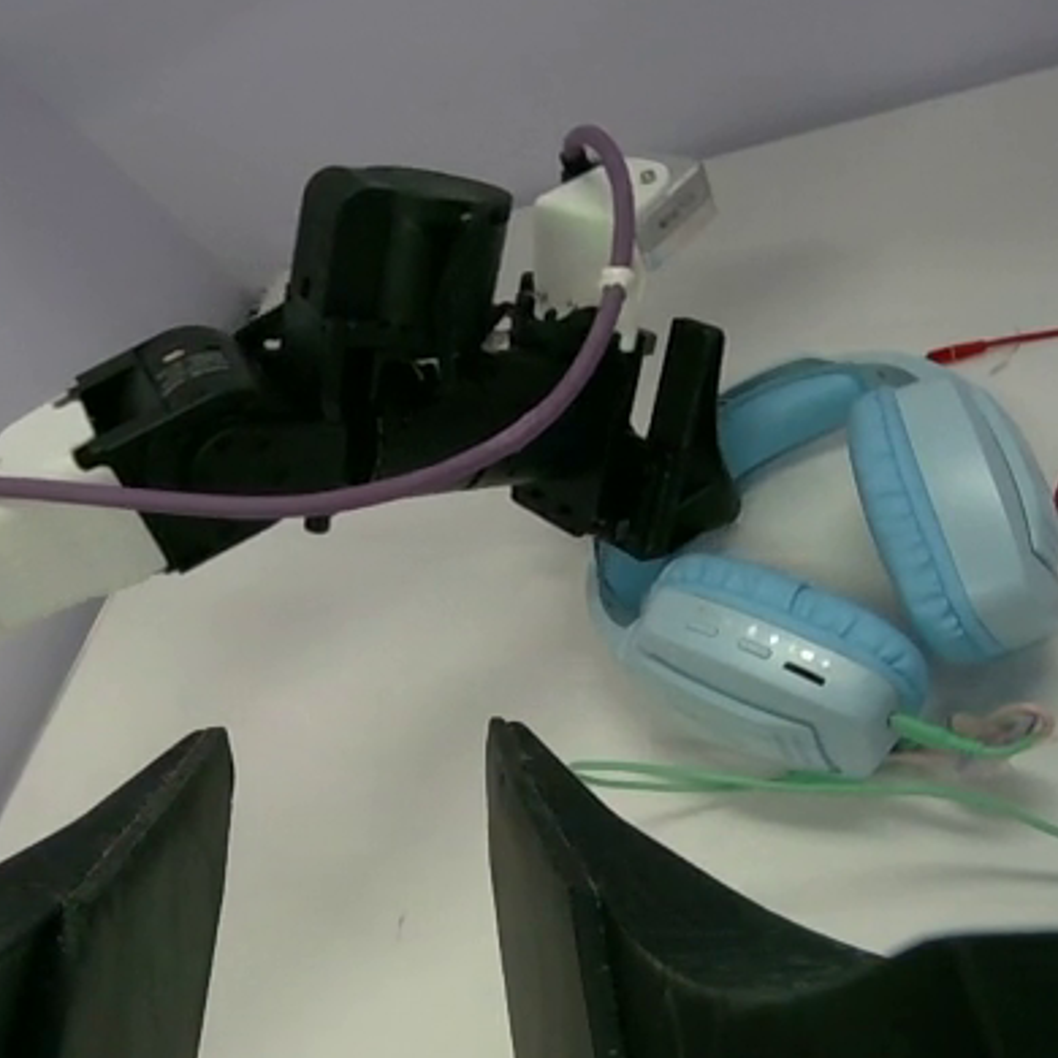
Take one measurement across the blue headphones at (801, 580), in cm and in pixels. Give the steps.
True size ≈ 15.9 cm
Edges: (654, 694), (1011, 419)
Size in pixels = sqrt((1011 - 654)^2 + (694 - 419)^2) = 451 px
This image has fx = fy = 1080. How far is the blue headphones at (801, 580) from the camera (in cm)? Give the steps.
Depth = focal length * true size / size in pixels = 1080 * 15.9 / 451 = 38.1 cm
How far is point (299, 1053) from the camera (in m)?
0.531
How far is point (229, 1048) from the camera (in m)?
0.562
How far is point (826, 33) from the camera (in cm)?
58.1
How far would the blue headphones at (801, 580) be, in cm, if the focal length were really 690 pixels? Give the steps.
Depth = focal length * true size / size in pixels = 690 * 15.9 / 451 = 24.3 cm
